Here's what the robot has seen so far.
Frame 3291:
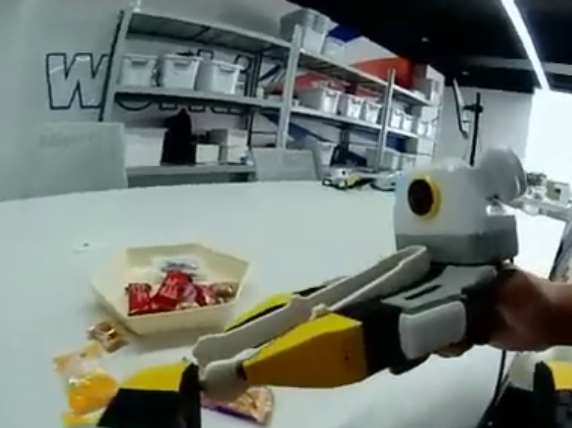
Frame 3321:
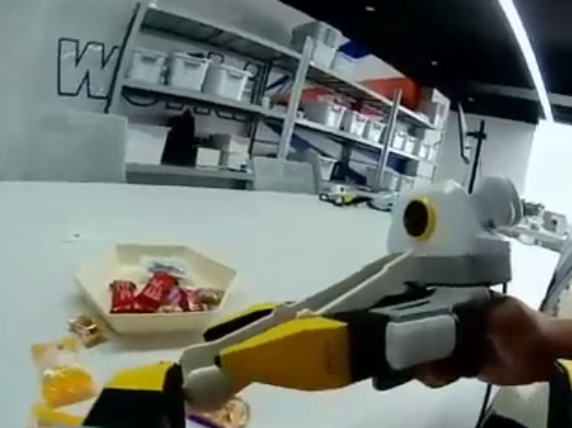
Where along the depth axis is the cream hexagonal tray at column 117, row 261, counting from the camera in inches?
16.3
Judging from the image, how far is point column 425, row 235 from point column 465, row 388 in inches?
8.4
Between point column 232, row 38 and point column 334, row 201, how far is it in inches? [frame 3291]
85.0
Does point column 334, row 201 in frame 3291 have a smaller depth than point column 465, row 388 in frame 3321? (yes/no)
no
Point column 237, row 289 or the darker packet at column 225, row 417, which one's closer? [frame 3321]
darker packet at column 225, row 417
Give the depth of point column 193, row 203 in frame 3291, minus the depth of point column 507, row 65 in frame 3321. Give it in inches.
-92.5
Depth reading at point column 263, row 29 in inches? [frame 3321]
115.4
